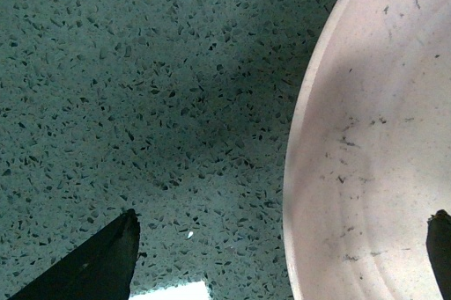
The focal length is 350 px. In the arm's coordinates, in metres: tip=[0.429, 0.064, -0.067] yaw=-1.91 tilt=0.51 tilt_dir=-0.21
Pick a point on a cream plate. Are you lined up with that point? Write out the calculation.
Cream plate: at (413, 120)
Where the gripper would land: (282, 223)
Gap right in the image ≈ 0.045 m
Gap up in the image ≈ 0.032 m
Image right, in the arm's axes = (cos(yaw), sin(yaw)) = (cos(-1.91), sin(-1.91)) = (-0.333, -0.943)
Image up, in the arm's axes = (-sin(yaw), cos(yaw)) = (0.943, -0.333)
Move = gap right · image right + gap up · image up = 0.045 · (-0.333, -0.943) + 0.032 · (0.943, -0.333) = (0.015, -0.053) m
Target = tip + move = (0.429, 0.064) + (0.015, -0.053) = (0.444, 0.011) m
Length of the move = √(0.015² + (-0.053)²) = 0.055 m
Lined up (within 0.02 m)? 0.055 ≥ 0.02, so no
